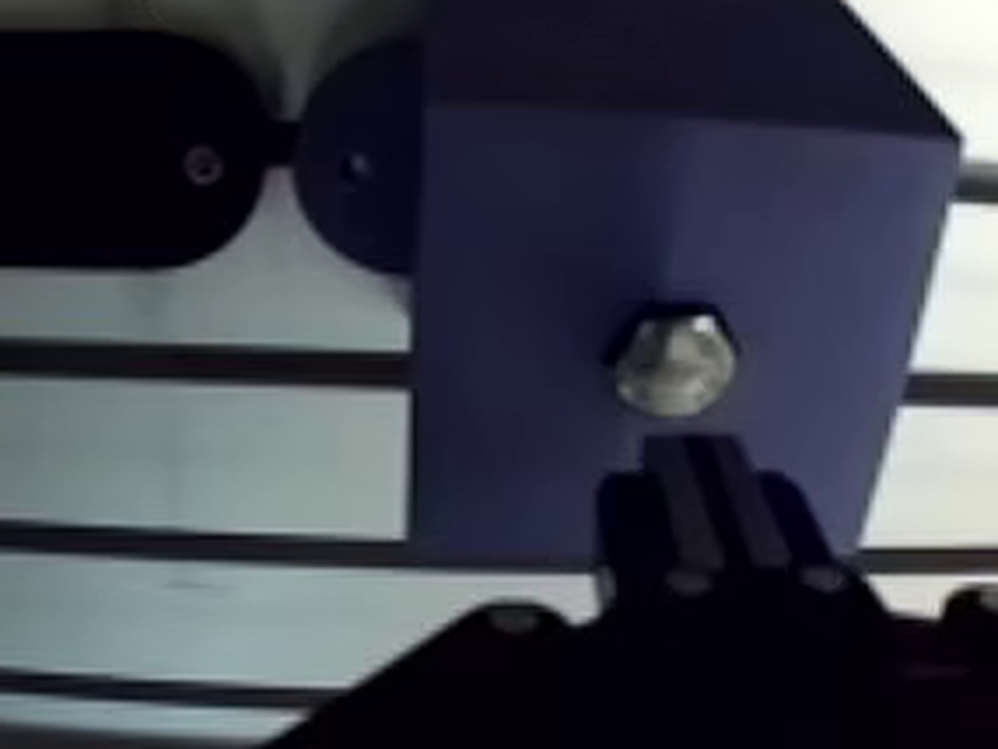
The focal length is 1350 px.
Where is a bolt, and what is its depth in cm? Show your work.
Location: (670, 362)
Edge pixels: (614, 364), (737, 364)
Size in pixels = 737 − 614 = 123 px
Actual size ≈ 1.8 cm
Depth = focal length × actual size / size in pixels = 1350 × 1.8 / 123 = 19.8 cm
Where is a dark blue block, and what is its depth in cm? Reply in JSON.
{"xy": [688, 148], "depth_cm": 17.4}
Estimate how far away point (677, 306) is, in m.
0.187
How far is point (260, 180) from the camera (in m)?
0.245
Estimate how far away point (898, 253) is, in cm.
18.2
